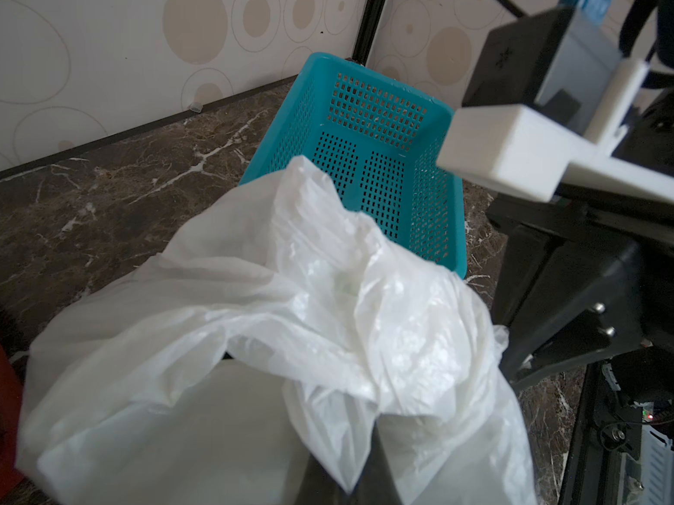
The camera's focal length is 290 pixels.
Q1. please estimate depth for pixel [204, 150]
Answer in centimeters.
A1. 45.4 cm

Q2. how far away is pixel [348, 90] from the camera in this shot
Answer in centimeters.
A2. 51.2 cm

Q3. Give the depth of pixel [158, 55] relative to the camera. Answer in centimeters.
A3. 43.4 cm

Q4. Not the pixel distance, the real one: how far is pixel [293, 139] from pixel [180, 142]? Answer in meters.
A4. 0.176 m

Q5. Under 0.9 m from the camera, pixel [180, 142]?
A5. Yes

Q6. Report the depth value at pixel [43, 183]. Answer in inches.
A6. 14.4 in

